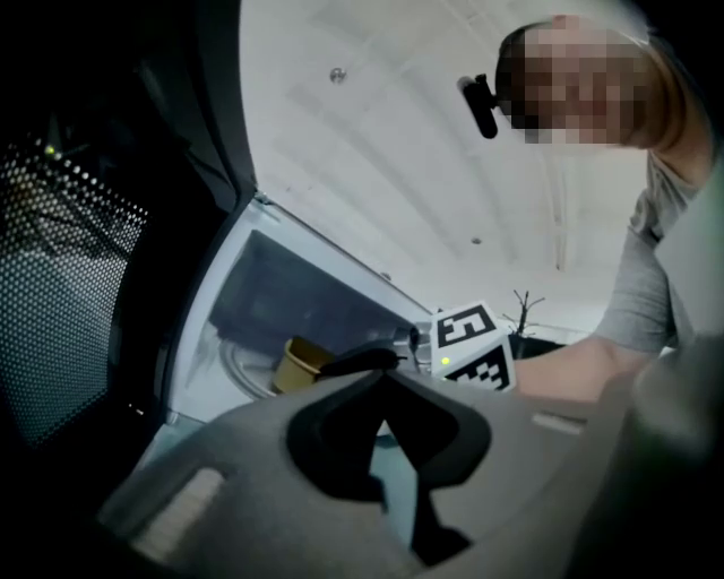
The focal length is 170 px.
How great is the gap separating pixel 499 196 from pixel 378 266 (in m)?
4.46

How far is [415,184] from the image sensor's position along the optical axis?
3.26m

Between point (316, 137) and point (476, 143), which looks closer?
point (476, 143)

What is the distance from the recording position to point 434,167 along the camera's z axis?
2697mm

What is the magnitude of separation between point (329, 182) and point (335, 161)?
28.42 inches

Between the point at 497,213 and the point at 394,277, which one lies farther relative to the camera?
the point at 394,277

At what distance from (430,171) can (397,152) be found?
727mm

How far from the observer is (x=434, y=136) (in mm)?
2145

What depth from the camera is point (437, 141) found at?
2.23 metres

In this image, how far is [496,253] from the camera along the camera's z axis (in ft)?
12.50

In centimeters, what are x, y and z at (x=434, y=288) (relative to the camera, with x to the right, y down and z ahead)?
(201.2, 10.5, 509.2)

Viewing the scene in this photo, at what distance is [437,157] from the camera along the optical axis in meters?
2.49

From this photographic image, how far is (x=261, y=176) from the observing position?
374.1cm

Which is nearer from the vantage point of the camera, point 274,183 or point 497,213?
point 497,213

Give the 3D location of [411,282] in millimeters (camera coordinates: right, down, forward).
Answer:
(1422, -120, 5794)

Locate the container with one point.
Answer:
(299, 365)

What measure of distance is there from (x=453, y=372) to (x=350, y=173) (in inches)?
174.55

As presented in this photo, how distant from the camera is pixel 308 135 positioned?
9.289 feet
